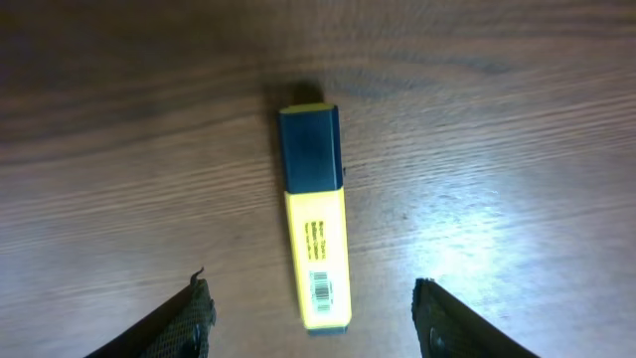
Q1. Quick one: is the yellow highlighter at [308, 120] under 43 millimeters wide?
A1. Yes.

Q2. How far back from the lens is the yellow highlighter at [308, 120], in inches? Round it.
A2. Roughly 5 inches.

